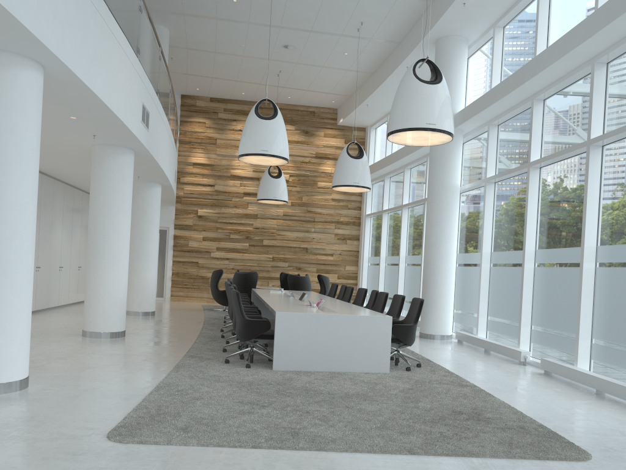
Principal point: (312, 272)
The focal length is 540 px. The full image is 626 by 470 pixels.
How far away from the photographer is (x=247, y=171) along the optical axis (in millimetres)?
17849

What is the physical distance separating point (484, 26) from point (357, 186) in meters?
3.90

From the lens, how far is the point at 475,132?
429 inches

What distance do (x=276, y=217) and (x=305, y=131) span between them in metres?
3.04

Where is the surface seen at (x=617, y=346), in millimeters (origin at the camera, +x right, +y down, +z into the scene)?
(3726, 897, 6628)

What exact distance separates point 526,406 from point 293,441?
9.27ft

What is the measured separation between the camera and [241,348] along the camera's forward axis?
25.2 feet

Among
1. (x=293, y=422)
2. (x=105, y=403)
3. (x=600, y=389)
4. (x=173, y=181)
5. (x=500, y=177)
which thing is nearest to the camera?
(x=293, y=422)

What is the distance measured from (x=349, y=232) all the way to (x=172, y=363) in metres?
12.1

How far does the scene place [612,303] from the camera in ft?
22.2

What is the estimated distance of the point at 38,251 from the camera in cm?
1193

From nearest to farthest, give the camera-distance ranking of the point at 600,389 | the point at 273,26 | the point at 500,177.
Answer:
the point at 600,389
the point at 500,177
the point at 273,26

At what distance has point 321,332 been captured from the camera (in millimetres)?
6813

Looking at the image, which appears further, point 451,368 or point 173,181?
point 173,181

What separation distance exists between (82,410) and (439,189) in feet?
27.4

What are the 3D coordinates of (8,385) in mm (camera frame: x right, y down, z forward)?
(-2804, 1041, 4988)

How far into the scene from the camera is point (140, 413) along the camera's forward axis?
4.53 m

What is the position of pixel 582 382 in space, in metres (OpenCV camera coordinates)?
(3.31, 1.35, 6.66)

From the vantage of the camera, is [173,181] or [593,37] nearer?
[593,37]

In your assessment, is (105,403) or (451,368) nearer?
(105,403)

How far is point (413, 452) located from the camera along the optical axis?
12.8 ft

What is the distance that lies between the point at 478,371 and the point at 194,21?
976cm

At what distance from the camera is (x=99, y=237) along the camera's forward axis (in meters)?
8.66
